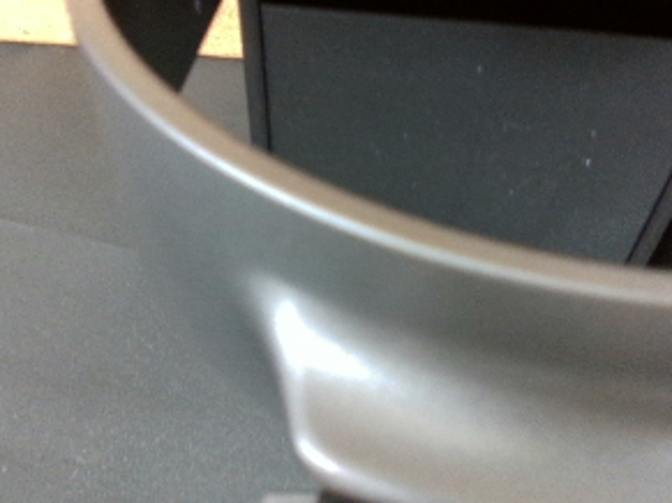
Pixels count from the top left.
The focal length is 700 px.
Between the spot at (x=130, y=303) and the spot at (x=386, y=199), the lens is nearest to the spot at (x=386, y=199).
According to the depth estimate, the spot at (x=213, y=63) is 541 millimetres from the camera.
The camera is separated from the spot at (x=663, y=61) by 166 millimetres.
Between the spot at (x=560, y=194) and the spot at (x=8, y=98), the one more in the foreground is the spot at (x=560, y=194).
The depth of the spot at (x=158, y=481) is 328 millimetres.
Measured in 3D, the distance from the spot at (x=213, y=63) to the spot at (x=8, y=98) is 146 millimetres.
